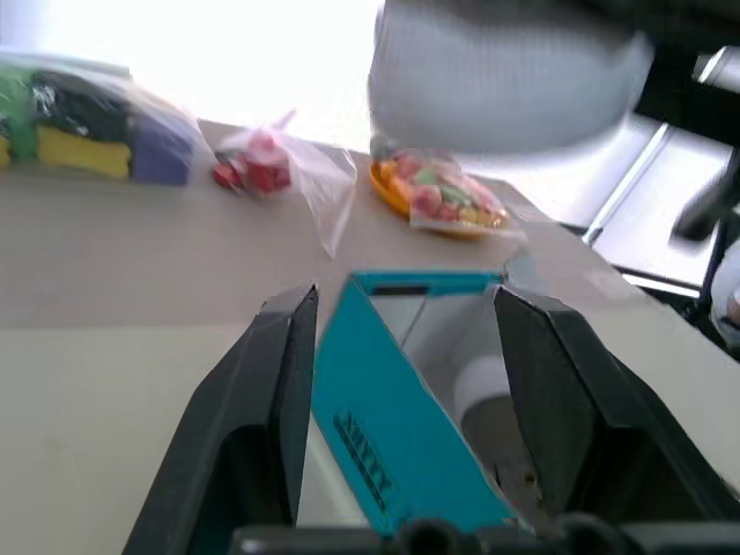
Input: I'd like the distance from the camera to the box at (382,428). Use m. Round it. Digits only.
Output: 0.22
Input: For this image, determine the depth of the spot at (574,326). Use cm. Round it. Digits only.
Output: 8
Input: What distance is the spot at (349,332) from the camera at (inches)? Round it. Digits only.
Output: 10
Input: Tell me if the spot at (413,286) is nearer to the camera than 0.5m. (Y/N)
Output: Y
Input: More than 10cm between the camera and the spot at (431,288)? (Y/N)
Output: Y
